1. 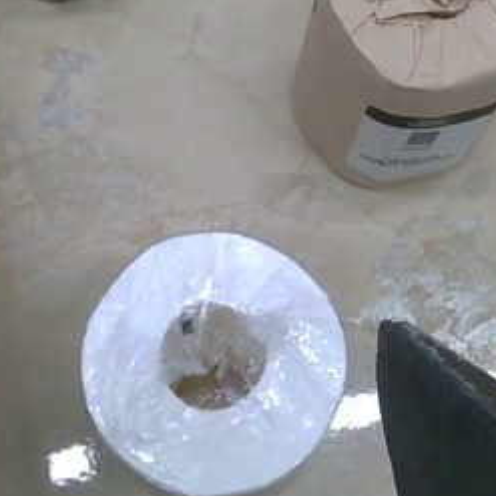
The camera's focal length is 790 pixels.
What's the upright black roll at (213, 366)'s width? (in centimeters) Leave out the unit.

9.6

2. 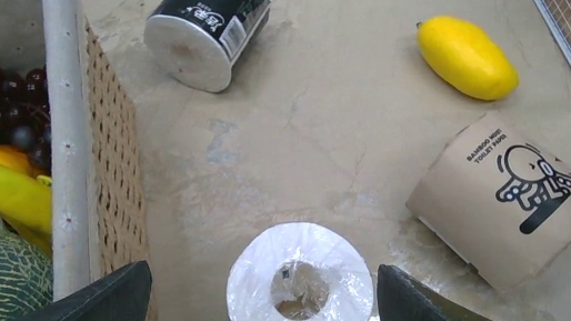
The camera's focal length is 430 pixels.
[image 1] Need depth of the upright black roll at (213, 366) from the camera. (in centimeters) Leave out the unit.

29.0

